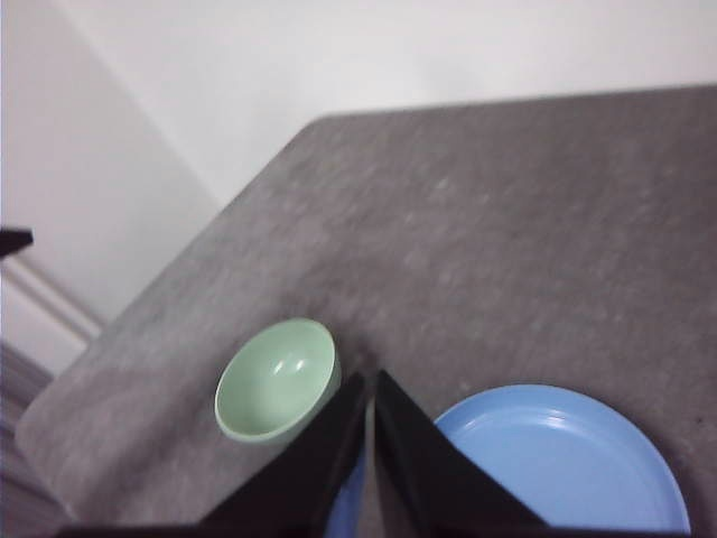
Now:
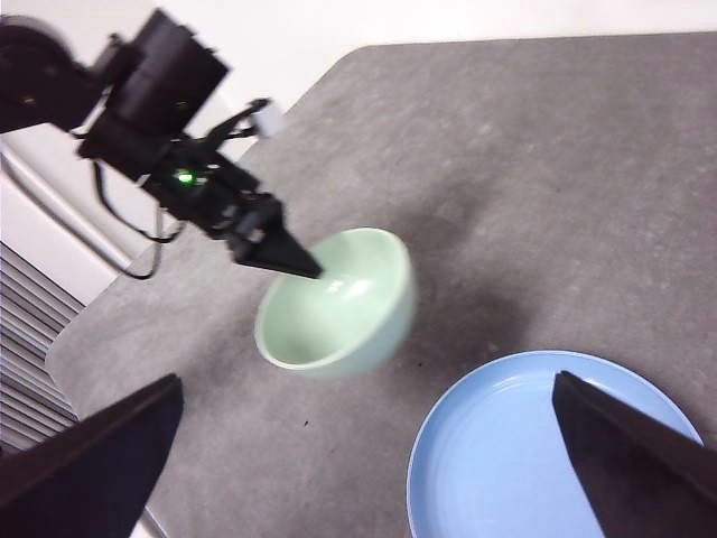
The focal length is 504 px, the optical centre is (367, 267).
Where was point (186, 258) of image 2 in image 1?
[159, 322]
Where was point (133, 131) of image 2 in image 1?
moved
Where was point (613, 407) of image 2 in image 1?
on the gripper
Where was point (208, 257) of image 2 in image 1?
[182, 319]
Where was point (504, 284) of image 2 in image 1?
[471, 325]
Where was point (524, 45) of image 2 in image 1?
[473, 108]
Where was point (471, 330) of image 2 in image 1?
[443, 372]
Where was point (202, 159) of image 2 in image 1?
moved
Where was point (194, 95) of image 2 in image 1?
moved
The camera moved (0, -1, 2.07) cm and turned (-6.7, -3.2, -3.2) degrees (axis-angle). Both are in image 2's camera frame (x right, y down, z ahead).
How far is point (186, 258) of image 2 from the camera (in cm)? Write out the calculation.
In image 1: (159, 322)
Lens distortion: small
With the camera's turn undone = (159, 322) rotated by (6.7, 3.2, 3.2) degrees = (191, 252)
Disparity in y = 252 - 258 = -6 px, too small to triangulate
Depth ≈ 75.1 cm
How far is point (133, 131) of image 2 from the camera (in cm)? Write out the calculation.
In image 1: it moved, so can't triangulate
Depth ≈ 34.6 cm
